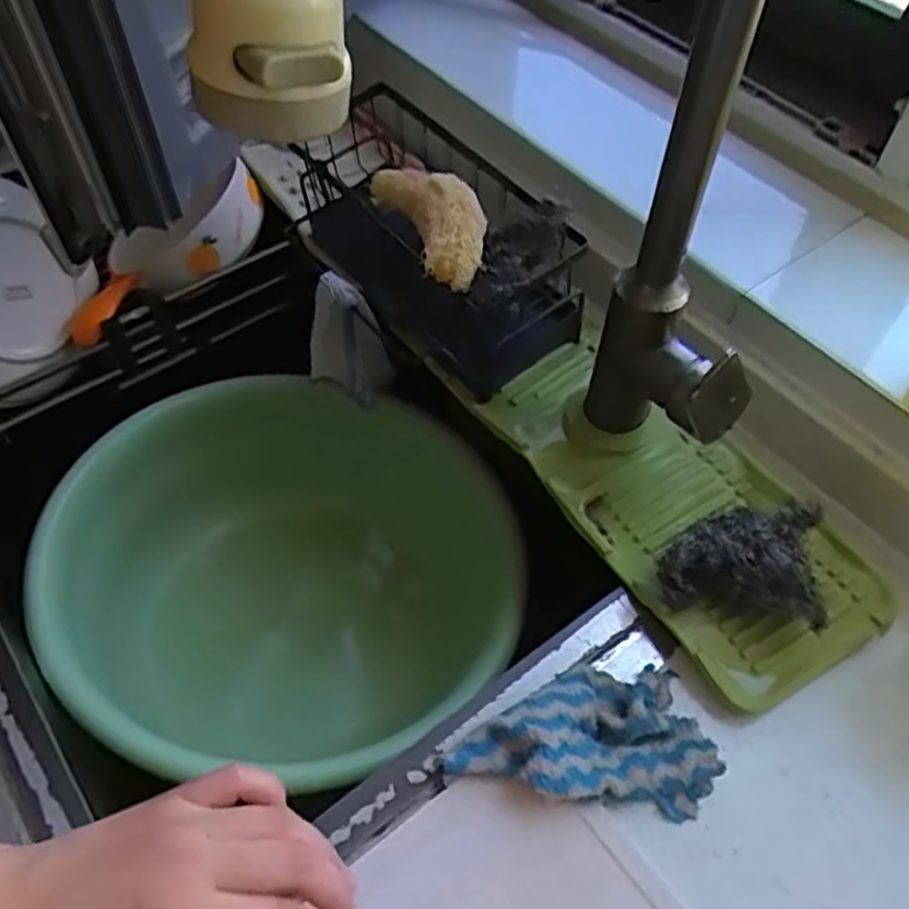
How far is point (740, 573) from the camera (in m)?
0.429
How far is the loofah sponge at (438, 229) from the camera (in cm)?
53.9
